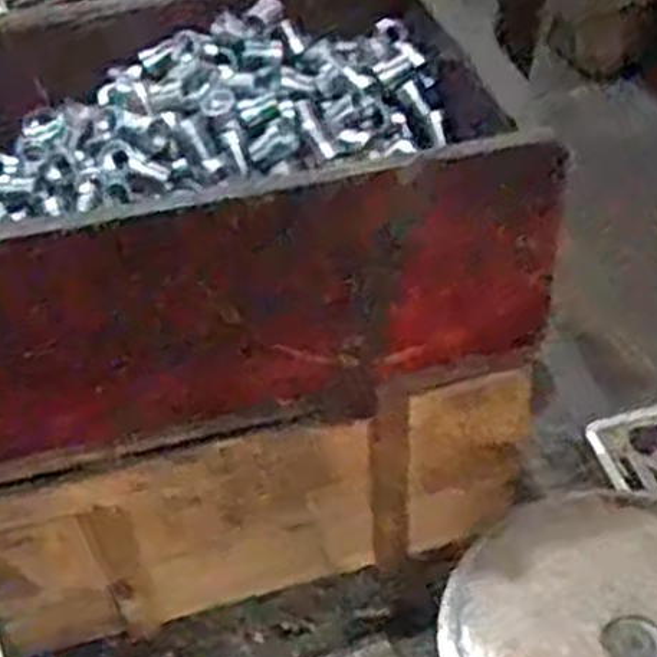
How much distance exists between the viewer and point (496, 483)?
70.4 cm

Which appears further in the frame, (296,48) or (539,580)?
(296,48)

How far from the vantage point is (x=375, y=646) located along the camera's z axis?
1.811ft

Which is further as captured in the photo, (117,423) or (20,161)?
(20,161)

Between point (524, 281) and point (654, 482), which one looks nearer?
point (524, 281)

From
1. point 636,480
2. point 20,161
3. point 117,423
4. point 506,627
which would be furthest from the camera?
point 636,480

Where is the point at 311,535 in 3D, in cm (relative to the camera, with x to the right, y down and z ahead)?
(-1.1, 13.2, 68.7)

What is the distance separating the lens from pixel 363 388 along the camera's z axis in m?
0.615

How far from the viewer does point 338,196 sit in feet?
1.748

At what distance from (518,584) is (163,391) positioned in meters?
0.213

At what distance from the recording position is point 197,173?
61.2cm

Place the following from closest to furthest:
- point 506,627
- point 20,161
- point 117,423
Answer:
point 506,627, point 117,423, point 20,161

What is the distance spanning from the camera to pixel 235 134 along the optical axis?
623 mm

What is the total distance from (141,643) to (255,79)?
34.8 cm

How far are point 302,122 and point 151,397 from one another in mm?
189

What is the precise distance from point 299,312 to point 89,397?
0.396ft

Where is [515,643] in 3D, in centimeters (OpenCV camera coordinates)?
(9.2, 15.5, 52.6)

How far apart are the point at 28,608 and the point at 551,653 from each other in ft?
1.010

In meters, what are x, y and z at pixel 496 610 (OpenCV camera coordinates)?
(0.085, 0.142, 0.539)

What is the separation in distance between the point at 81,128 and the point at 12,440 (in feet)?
0.619

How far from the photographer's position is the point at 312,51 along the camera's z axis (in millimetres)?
675

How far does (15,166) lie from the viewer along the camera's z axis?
65.2 cm

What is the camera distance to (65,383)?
0.565 m
